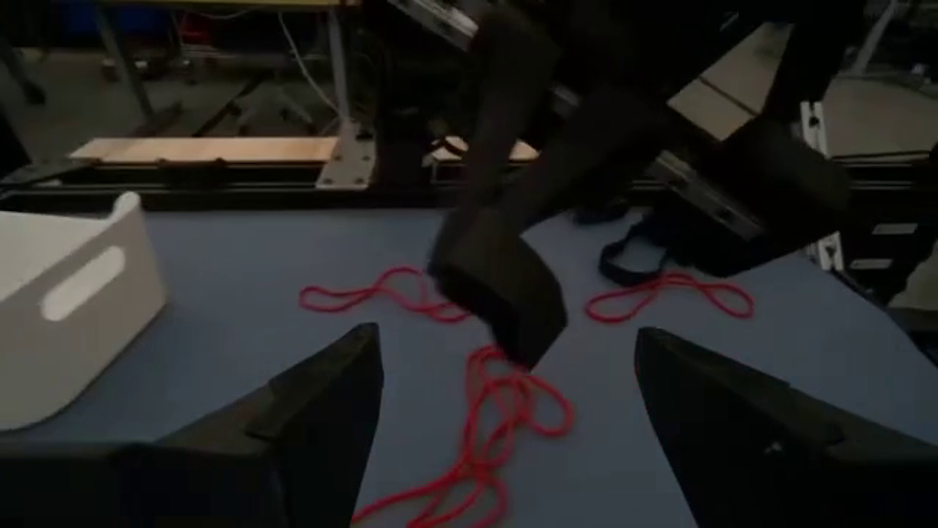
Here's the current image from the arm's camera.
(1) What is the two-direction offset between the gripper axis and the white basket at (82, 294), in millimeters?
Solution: left: 239 millimeters, down: 53 millimeters
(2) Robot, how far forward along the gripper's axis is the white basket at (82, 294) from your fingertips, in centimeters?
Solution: approximately 15.6 centimeters
